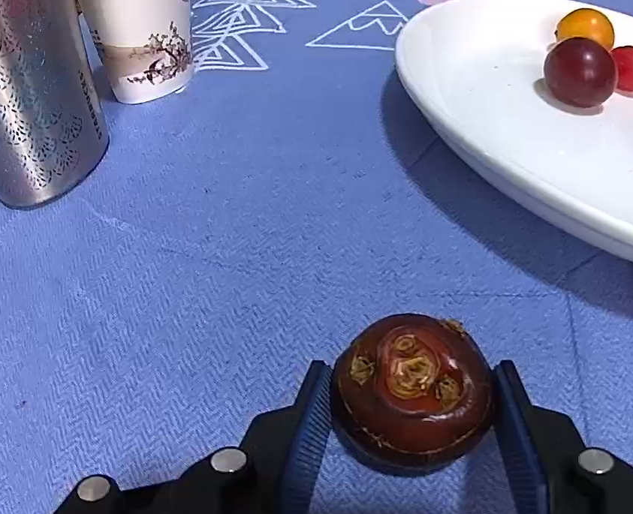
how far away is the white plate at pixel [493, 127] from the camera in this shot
198 mm.

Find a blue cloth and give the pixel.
[193, 254]

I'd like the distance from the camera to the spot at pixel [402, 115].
Its depth is about 218 mm.

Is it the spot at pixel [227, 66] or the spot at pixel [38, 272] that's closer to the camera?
The spot at pixel [38, 272], I think.

